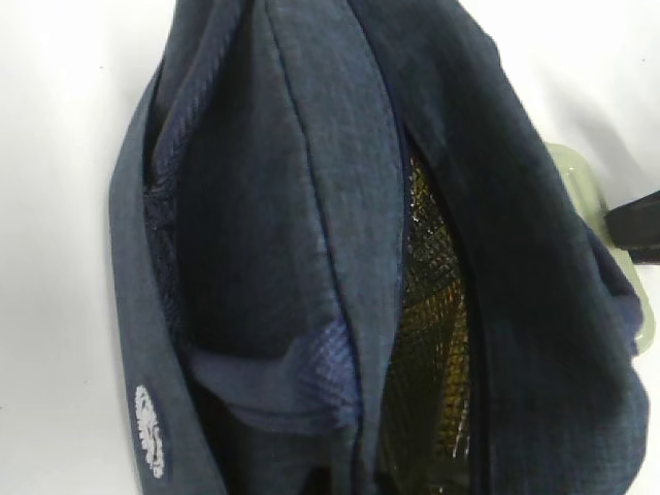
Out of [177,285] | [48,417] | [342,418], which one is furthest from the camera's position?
[48,417]

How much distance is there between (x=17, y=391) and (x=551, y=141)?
43.0 cm

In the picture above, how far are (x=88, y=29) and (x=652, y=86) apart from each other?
0.536 metres

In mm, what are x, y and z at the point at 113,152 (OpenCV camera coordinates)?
(-134, -49, 316)

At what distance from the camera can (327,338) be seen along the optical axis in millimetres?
125

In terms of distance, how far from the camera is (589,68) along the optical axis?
51.4cm

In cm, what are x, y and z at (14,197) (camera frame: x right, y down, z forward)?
(-17.6, -1.9, 28.7)

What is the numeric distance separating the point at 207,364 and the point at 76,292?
0.146 metres

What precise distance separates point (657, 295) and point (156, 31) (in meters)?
0.425

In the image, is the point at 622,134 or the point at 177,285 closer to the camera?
the point at 177,285

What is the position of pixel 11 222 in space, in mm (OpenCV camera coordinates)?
(-174, -5, 281)

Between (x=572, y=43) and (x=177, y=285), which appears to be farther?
(x=572, y=43)

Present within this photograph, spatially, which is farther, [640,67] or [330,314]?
[640,67]

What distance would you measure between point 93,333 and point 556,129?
0.405m

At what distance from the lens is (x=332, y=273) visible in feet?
0.428

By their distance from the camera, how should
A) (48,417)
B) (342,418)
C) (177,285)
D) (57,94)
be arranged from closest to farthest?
(342,418)
(177,285)
(48,417)
(57,94)

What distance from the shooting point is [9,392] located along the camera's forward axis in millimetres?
248

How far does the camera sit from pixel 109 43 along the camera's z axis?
348mm

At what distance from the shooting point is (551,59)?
0.500 metres

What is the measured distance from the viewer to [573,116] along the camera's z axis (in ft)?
1.556

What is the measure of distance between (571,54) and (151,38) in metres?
0.402

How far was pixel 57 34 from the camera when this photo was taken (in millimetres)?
338

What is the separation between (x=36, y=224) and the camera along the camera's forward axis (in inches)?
11.19
